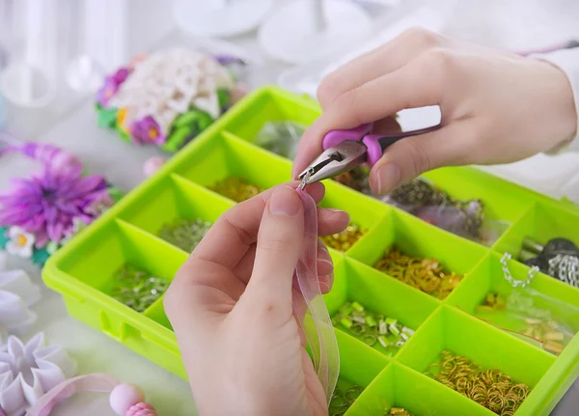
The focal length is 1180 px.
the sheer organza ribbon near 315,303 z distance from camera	592 millimetres
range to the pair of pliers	630 millimetres
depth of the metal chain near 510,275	664 millimetres
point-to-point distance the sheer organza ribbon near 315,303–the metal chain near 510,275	132 millimetres
